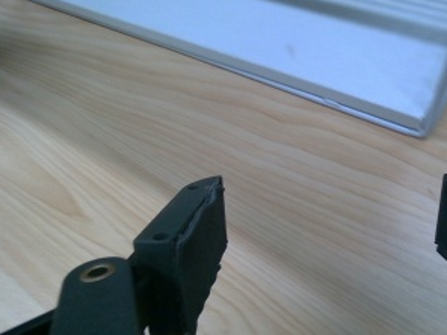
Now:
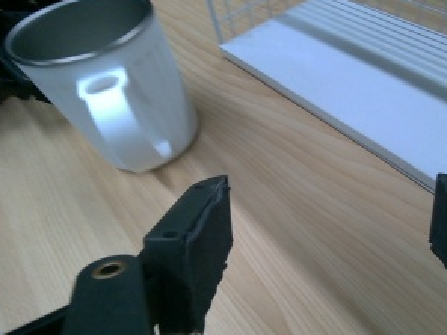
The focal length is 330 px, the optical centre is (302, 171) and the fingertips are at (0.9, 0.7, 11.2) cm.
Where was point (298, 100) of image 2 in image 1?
[102, 20]
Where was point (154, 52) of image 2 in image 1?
out of view
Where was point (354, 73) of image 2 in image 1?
out of view
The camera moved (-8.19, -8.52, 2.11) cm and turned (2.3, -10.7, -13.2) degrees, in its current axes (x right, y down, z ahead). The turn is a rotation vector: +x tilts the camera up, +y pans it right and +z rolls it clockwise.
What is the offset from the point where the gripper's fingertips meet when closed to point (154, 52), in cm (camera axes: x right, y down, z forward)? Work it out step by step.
In image 1: out of view, so can't triangulate
Estimated depth ≈ 20.4 cm
Right of the camera ≈ -9.3 cm
Down from the camera ≈ -7.5 cm
From the fingertips = (right, down, depth) - fingertips = (-9.3, -7.5, 20.4) - (0.9, 0.7, 11.2) = (-10.2, -8.2, 9.2) cm
Would closing now pinch that exact spot? no
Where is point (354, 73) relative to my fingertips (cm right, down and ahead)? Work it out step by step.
In image 1: out of view, so can't triangulate
Estimated depth ≈ 28.5 cm
Right of the camera ≈ 4.4 cm
Down from the camera ≈ -8.6 cm
From the fingertips = (right, down, depth) - fingertips = (4.4, -8.6, 28.5) - (0.9, 0.7, 11.2) = (3.5, -9.3, 17.3) cm
Would closing now pinch that exact spot? no
